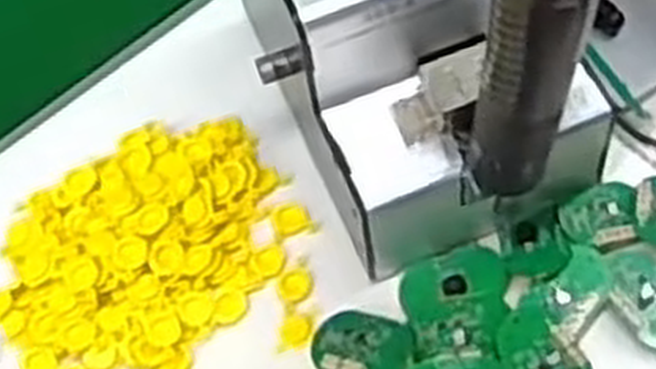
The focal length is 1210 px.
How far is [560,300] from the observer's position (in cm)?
55.9

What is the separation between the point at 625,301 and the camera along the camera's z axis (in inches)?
22.04

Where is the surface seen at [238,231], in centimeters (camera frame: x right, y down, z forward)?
(-4.3, 2.3, 60.0)

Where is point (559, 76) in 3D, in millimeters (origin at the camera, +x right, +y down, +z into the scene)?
(89, -42, 460)

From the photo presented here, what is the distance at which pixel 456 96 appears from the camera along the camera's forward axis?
520 mm

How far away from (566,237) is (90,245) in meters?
0.226

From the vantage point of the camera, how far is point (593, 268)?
56.5cm

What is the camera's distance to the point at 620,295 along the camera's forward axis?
0.561 m

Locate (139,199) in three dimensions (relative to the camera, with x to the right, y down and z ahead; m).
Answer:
(-0.090, 0.007, 0.597)

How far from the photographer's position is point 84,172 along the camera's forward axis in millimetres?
620

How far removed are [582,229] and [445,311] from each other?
3.06 inches

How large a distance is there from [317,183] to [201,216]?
6.2 cm

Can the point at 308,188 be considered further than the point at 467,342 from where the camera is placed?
Yes

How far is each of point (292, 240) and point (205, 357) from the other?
0.070 m

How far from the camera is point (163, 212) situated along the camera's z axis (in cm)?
59.1

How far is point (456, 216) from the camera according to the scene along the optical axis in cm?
59.0

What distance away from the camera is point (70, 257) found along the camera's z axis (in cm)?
58.4

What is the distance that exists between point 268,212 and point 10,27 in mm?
382

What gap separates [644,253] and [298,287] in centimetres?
16.7
